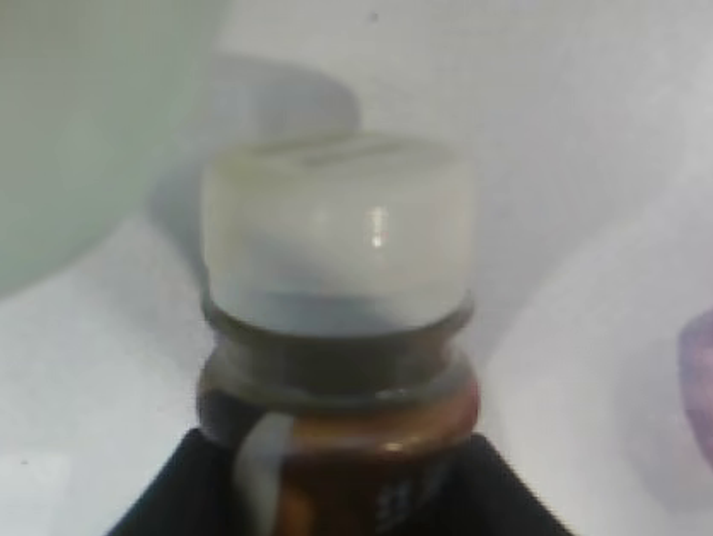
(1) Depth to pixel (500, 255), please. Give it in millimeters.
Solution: 131 mm
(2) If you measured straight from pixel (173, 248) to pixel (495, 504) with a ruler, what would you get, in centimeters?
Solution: 6.1 cm
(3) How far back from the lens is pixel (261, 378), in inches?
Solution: 3.7 in
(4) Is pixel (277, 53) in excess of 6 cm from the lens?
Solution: Yes
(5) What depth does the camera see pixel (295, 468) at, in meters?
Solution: 0.092 m
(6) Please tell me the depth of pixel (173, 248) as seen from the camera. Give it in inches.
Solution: 5.0 in
